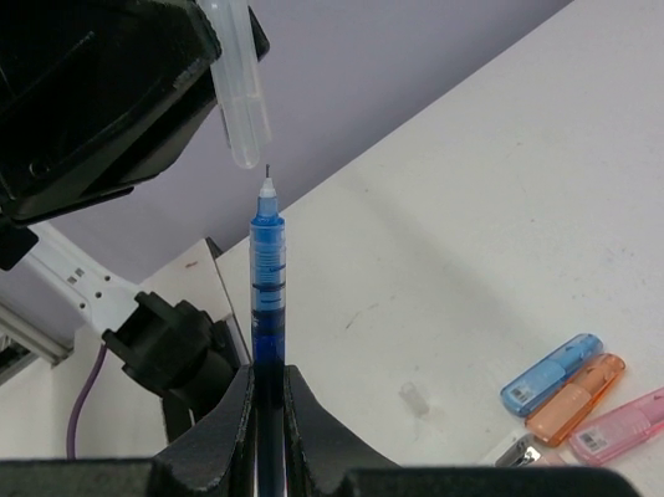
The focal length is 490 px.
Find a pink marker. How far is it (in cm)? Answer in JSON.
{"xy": [629, 425], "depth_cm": 32.3}
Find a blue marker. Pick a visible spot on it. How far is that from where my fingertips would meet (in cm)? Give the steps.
Where the fingertips would meet: pixel (271, 364), depth ≈ 14.9 cm
Blue marker: pixel (537, 384), depth ≈ 37.0 cm
Forward = object depth - fingertip depth = 37.0 - 14.9 = 22.1 cm
Right of the fingertips ≈ 20.1 cm
Down from the fingertips ≈ 4.2 cm
Total distance = sqrt(forward^2 + right^2 + down^2) = sqrt(22.1^2 + 20.1^2 + 4.2^2) = 30.2 cm
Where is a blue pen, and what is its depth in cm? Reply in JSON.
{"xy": [267, 226], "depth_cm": 12.2}
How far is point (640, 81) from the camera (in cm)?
51.3
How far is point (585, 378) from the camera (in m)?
0.36
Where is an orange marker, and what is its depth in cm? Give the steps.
Location: (555, 421)
Opposite edges: (538, 436), (618, 356)
Size in the image = sqrt((618 - 538)^2 + (436 - 356)^2) = 113 px
Real size ≈ 8.5 cm
Distance from the camera = focal length * real size / size in the image = 490 * 8.5 / 113 = 36.9 cm
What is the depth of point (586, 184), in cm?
47.1
